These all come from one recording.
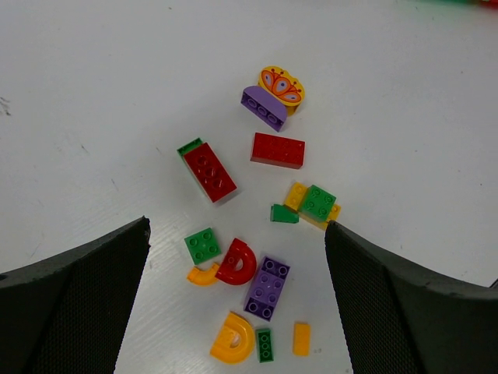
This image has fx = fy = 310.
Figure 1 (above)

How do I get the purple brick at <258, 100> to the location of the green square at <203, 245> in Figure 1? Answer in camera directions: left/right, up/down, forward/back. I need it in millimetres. 62 mm to the left / 170 mm down / 34 mm back
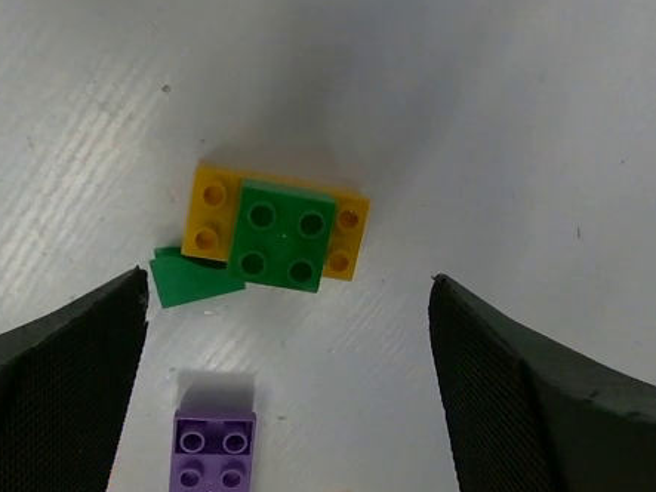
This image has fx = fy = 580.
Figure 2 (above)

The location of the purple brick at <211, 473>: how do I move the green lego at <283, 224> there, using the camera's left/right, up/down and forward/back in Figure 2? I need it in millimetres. 30 mm to the left / 99 mm down / 38 mm forward
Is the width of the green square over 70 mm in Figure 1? no
